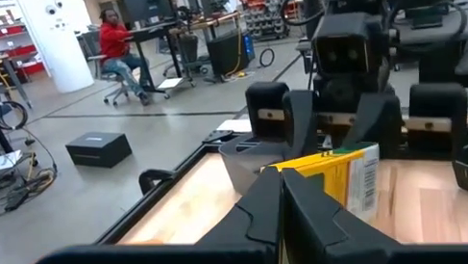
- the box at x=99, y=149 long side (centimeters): 59.8
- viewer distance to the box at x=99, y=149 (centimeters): 267.6
